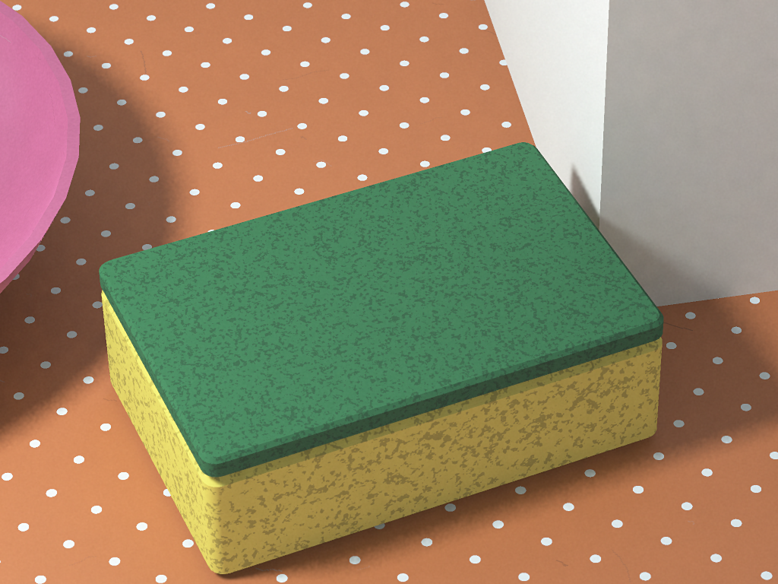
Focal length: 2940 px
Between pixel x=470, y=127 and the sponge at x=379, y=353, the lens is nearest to the sponge at x=379, y=353.
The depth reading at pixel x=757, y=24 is 665 millimetres.
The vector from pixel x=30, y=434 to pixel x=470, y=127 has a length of 155 millimetres.
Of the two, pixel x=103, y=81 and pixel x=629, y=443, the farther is pixel x=103, y=81.
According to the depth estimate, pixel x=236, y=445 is 630 millimetres from the camera.
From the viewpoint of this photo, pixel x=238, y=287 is 668 millimetres away.
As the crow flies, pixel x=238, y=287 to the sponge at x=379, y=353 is 40 millimetres.
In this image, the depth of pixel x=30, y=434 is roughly 687 millimetres.
